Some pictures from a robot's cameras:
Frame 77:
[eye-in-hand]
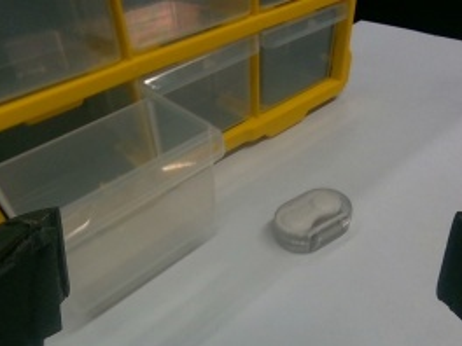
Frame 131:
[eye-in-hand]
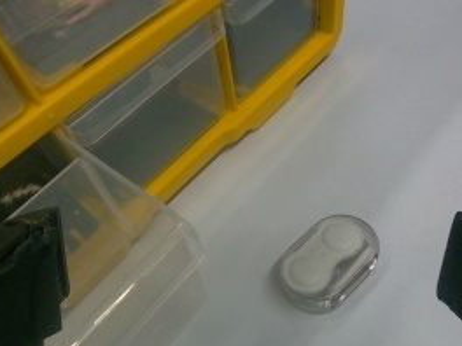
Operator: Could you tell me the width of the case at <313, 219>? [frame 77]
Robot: ~43 mm
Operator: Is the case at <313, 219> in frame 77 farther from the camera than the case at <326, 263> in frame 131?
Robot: yes
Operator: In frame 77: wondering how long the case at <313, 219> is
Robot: ~66 mm
